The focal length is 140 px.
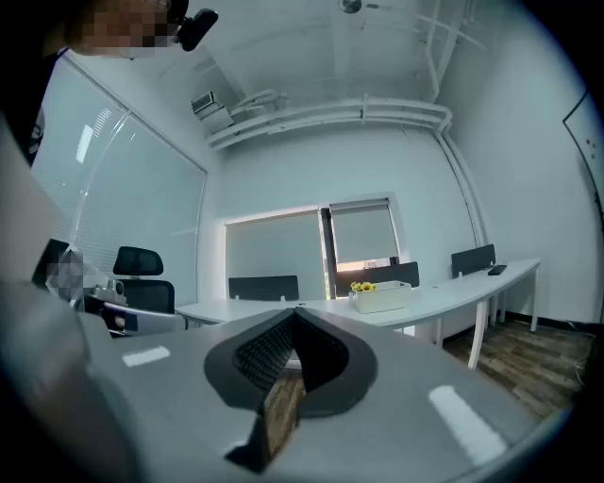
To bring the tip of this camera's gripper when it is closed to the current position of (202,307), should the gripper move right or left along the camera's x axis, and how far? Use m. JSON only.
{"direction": "left", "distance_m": 0.885}

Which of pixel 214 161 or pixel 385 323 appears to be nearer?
pixel 385 323

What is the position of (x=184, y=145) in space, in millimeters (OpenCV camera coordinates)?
(-1302, -1047, 1172)

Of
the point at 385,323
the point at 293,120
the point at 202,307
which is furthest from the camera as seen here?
the point at 293,120

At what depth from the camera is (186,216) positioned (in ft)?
4.173

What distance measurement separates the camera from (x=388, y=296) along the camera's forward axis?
75.1 centimetres

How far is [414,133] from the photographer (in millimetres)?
1412

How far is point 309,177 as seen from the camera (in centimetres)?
156.2

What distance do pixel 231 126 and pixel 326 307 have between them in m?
2.197

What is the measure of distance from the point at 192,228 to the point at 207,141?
1.218 meters

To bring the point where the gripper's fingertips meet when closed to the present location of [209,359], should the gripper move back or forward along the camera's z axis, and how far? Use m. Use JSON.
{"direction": "back", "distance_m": 0.067}

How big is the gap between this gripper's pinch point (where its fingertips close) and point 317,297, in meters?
1.431

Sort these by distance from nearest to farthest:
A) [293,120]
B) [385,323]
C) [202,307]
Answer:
[385,323]
[202,307]
[293,120]

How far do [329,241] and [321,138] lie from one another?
135.6cm

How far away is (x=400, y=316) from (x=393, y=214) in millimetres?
1175

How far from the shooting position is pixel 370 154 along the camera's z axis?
1.475 meters

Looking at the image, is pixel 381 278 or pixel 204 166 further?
pixel 204 166

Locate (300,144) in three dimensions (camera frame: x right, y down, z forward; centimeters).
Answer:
(0.3, -124.0, 168.9)

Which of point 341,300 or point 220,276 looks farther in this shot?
point 220,276

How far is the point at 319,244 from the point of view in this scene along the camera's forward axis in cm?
151.6

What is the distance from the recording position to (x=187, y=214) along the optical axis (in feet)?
4.213

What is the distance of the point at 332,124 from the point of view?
1.672 m

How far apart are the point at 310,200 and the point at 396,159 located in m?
1.187

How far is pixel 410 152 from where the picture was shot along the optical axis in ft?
4.533

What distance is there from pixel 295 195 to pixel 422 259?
1.484 m

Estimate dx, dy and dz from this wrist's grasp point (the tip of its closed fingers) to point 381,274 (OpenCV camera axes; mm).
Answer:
(725, 259, 1038)

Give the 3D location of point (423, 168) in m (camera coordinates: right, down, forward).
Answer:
(1.490, -0.854, 1.312)
